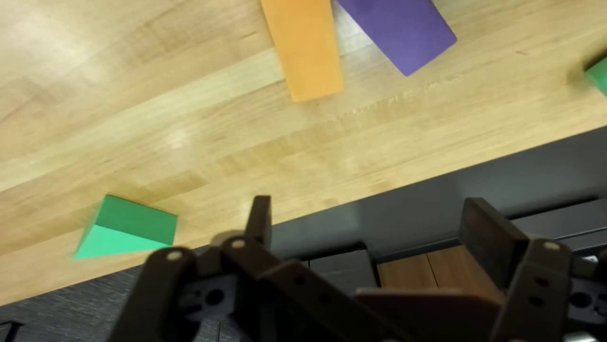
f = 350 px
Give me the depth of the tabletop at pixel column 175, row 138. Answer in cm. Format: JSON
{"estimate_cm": 29.4}
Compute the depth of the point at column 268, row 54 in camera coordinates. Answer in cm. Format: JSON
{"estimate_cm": 24.6}
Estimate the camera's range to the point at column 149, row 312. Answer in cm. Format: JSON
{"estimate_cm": 8.4}
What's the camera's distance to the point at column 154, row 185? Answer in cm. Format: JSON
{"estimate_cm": 33.6}
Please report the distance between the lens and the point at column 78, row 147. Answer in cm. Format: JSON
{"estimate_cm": 29.2}
